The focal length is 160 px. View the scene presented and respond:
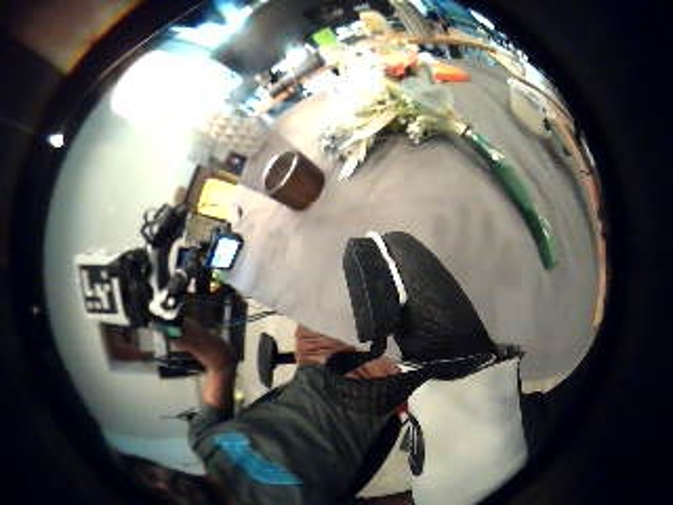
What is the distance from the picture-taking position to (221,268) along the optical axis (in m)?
0.546
